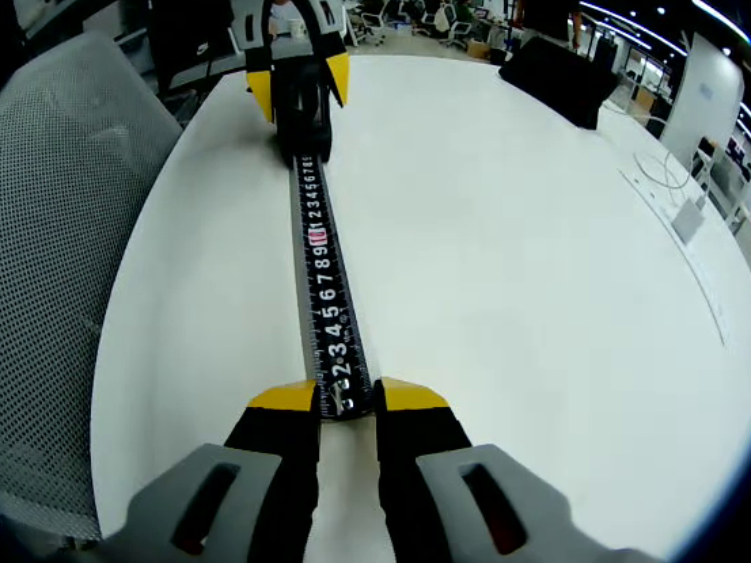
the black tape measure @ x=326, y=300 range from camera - 15cm
